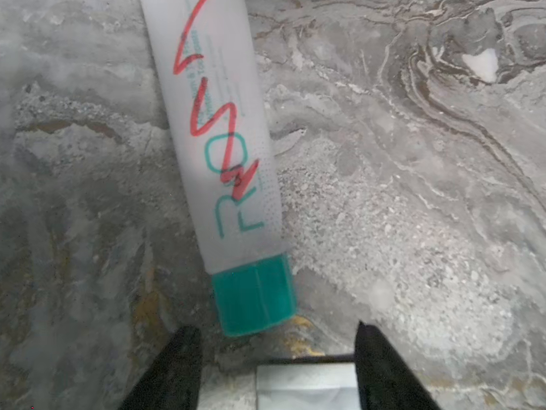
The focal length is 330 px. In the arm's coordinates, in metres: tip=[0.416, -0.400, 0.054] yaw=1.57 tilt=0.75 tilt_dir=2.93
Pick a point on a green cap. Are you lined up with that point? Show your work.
Green cap: at (255, 302)
Going straight down, the gripper lands at: (267, 329)
Offset right in the image ~ -0.004 m
Offset up in the image ~ 0.009 m
Image right, in the arm's axes = (cos(yaw), sin(yaw)) = (cos(1.57), sin(1.57)) = (0.001, 1.000)
Image up, in the arm's axes = (-sin(yaw), cos(yaw)) = (-1.000, 0.001)
Move = offset right * image right + offset up * image up = -0.004 * (0.001, 1.000) + 0.009 * (-1.000, 0.001) = (-0.009, -0.004) m
Goal = tip + move = (0.416, -0.400) + (-0.009, -0.004) = (0.407, -0.404) m
Length of the move = sqrt((-0.009)**2 + (-0.004)**2) = 0.010 m
Lined up (within 0.02 m)? 0.010 < 0.02, so yes
